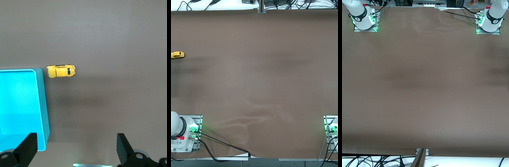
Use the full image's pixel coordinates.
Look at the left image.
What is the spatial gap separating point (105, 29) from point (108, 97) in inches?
10.63

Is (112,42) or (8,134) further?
(8,134)

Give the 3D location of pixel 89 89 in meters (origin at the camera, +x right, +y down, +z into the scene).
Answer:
(0.025, 0.027, 0.559)

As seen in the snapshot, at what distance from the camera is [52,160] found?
25.72 inches

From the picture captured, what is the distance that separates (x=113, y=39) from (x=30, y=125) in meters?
0.510

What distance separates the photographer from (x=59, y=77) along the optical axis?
548 millimetres

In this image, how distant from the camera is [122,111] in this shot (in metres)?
0.582

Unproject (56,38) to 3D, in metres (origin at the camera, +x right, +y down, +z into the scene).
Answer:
(-0.101, -0.169, 0.510)

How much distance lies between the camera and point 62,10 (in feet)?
1.591

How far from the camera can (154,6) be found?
475 millimetres

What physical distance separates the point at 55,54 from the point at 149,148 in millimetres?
608

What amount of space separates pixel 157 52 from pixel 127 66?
0.408ft

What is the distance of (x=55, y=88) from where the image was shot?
1.838ft

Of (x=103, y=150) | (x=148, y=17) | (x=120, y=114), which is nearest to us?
(x=148, y=17)

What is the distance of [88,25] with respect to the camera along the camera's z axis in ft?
1.628

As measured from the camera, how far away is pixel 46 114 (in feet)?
1.854
